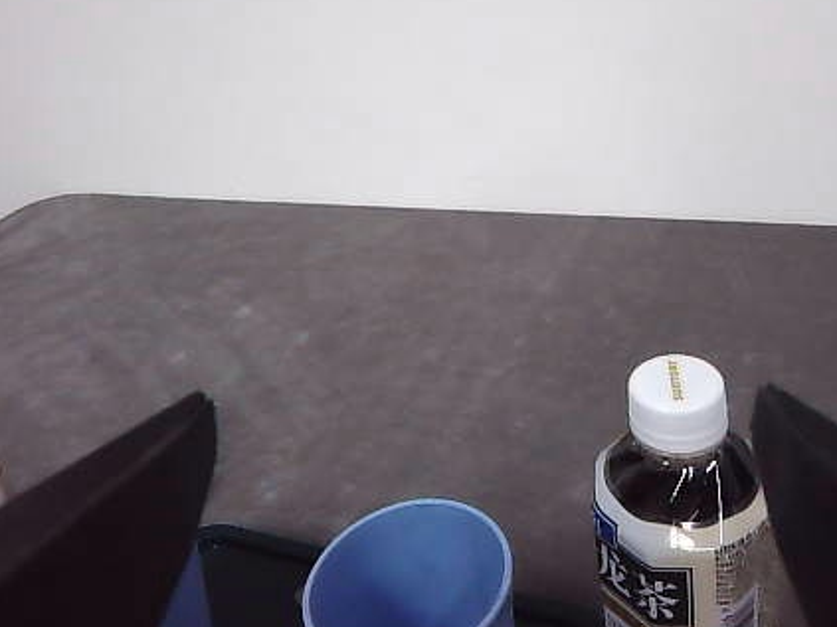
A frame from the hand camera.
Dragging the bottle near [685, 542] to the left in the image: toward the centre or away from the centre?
toward the centre

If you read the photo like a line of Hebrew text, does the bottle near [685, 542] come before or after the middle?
before

